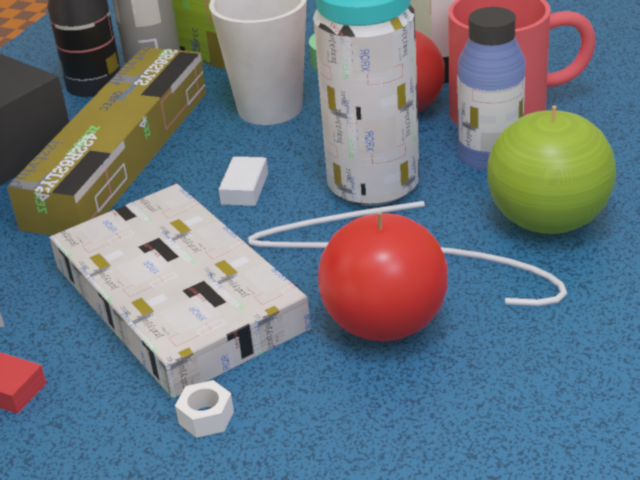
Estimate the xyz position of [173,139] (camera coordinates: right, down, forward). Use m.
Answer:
(-0.108, -0.074, 0.852)

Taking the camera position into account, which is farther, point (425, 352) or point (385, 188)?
point (385, 188)

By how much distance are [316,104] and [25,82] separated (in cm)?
21.4

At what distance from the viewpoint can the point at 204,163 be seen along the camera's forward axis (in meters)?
0.82

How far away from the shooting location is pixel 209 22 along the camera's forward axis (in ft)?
3.00

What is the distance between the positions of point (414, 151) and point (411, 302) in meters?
0.16

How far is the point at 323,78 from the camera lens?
0.72 meters

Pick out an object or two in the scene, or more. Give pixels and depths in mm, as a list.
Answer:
- cup [263,56]: 818 mm
- box [108,142]: 784 mm

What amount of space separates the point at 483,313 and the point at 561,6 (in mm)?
411

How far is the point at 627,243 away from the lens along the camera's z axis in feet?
2.33

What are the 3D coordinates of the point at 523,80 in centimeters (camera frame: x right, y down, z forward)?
(13.3, -10.5, 76.1)

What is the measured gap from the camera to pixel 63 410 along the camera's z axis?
62.9cm

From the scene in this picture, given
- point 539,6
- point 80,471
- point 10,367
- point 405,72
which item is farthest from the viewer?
point 539,6

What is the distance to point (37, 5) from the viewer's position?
9.252 feet

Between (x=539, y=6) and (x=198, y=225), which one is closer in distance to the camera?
(x=198, y=225)

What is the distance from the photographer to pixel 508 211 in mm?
706

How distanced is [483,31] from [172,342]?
11.17 inches

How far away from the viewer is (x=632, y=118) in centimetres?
82.8
